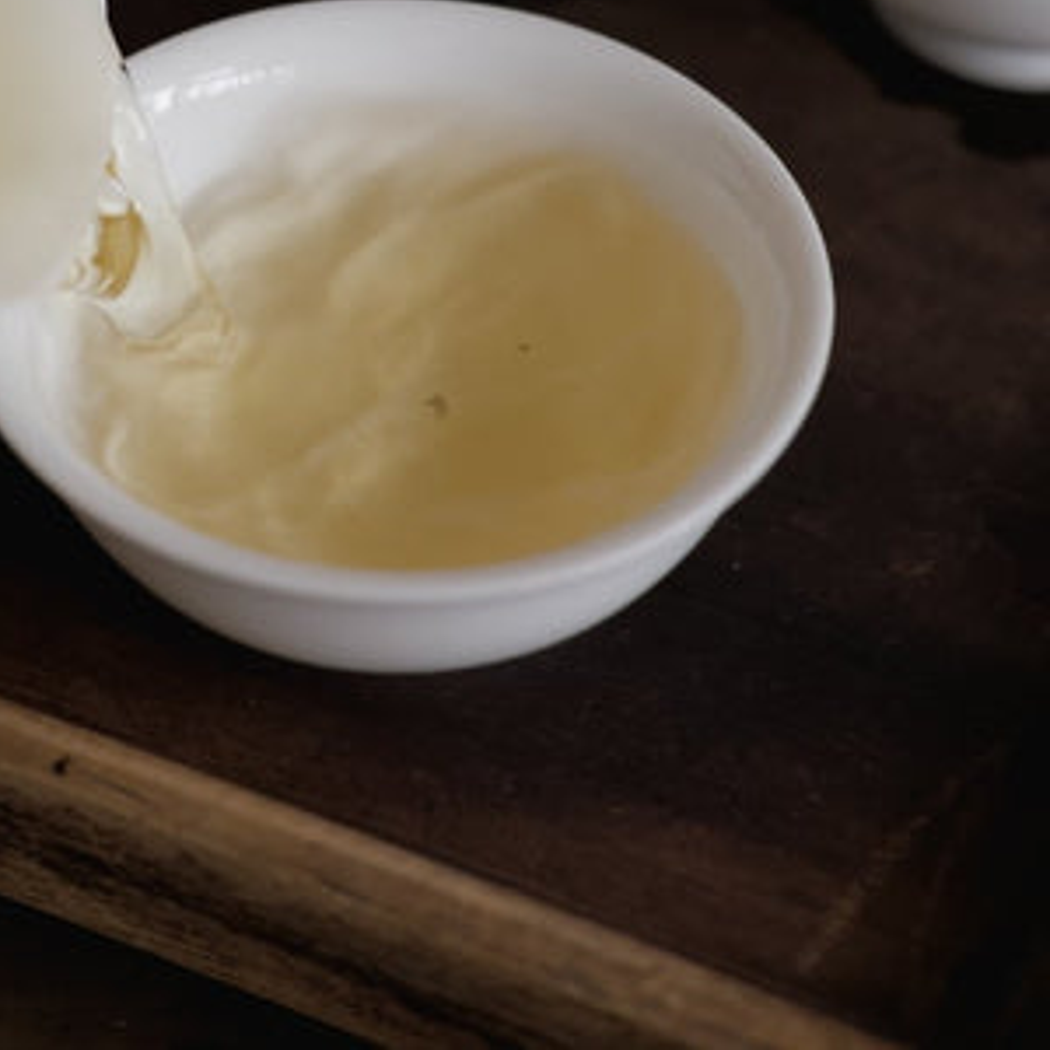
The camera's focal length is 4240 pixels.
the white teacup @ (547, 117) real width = 6.5 cm
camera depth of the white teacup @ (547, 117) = 36.2 cm
